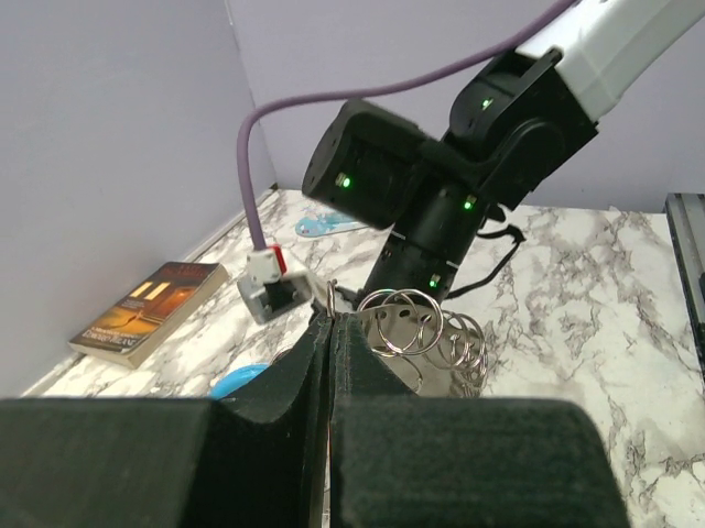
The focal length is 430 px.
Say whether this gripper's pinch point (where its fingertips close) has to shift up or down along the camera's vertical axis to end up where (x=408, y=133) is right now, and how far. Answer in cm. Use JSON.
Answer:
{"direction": "up", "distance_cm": 9.9}

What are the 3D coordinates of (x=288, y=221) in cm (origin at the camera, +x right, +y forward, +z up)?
(-12.8, 80.9, 9.0)

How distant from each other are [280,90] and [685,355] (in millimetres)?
773

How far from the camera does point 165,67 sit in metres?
0.686

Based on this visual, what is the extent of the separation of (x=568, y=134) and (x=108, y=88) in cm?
61.9

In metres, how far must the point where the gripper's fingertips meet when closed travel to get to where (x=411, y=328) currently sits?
0.030

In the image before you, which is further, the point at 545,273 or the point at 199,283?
the point at 199,283

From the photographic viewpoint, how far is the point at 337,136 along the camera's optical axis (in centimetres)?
25.6

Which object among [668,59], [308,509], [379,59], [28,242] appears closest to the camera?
[308,509]

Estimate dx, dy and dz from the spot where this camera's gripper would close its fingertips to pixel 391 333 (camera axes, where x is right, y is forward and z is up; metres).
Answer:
(0.020, 0.009, -0.005)

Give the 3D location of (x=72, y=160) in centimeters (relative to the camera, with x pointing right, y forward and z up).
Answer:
(-38.2, 57.3, 14.7)

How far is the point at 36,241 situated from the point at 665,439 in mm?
726

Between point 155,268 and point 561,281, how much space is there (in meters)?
0.623

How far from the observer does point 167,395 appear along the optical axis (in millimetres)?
502

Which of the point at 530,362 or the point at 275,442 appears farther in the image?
the point at 530,362

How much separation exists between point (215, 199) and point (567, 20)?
69.7cm

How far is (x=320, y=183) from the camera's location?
260 mm

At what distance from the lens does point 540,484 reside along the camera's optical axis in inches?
1.18

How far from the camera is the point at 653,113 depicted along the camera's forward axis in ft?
2.045

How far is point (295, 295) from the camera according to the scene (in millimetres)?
273

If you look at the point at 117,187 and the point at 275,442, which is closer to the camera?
the point at 275,442

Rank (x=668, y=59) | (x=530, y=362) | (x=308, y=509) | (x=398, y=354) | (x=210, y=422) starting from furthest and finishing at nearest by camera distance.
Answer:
(x=668, y=59), (x=530, y=362), (x=398, y=354), (x=308, y=509), (x=210, y=422)

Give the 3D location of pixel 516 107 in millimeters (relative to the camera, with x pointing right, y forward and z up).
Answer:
(91, 245, 93)

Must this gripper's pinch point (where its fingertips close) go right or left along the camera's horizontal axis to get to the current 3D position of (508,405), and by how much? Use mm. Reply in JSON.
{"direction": "right", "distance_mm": 19}

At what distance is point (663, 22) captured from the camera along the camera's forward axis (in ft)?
0.755

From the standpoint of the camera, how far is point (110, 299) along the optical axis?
2.129ft
